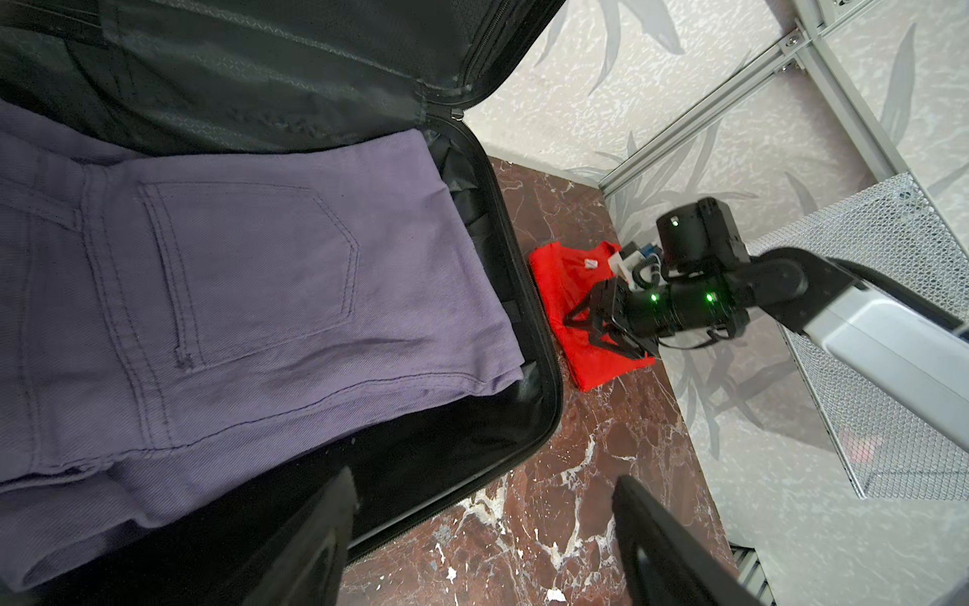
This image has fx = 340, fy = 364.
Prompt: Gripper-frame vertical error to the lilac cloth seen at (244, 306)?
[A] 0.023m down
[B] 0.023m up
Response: A

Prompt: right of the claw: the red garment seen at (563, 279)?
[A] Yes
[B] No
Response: A

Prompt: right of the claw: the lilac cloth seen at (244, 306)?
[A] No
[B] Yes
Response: A

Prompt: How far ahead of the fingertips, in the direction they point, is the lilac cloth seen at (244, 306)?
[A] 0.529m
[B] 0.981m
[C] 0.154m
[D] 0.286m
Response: C

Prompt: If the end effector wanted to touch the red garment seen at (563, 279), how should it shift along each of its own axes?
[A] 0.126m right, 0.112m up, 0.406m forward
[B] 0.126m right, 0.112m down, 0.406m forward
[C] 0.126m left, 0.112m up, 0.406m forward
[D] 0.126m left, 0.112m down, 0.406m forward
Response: B

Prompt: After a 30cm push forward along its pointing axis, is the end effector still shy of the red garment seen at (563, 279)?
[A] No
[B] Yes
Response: B

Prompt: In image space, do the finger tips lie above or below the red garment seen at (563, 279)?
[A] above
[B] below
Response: B

